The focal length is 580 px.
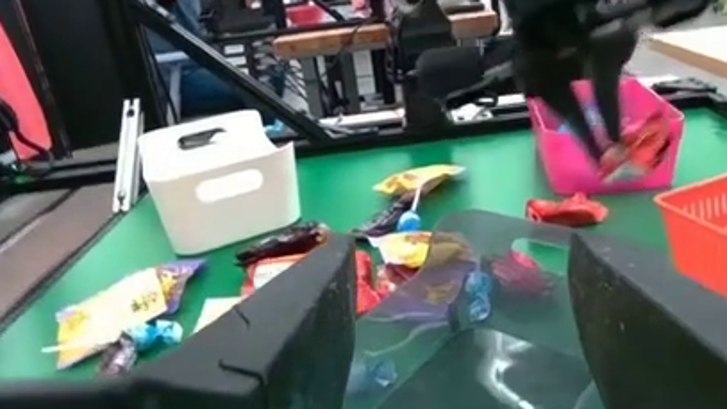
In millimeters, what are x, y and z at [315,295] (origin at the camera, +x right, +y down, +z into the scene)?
(-6, 12, 79)

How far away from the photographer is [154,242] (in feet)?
1.995

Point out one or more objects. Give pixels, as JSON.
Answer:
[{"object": "pink bin", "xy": [654, 115]}]

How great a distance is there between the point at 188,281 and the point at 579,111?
0.348m

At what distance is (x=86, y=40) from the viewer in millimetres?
2917

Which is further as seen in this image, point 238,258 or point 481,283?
point 238,258

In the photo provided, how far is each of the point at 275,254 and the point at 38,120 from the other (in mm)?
3008

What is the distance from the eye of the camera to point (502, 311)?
0.369 m

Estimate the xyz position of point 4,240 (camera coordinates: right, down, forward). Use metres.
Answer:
(-1.916, 0.185, 3.292)

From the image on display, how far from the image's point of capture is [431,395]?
334 millimetres

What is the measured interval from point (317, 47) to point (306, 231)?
1017 mm

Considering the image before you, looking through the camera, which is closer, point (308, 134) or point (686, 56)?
point (308, 134)

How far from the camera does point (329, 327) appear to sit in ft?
0.273

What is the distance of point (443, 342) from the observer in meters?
0.369

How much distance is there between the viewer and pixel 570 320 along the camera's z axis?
33.6cm

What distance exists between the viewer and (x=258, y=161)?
548 millimetres

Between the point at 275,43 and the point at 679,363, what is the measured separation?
1.446 m

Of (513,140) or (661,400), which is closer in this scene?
(661,400)
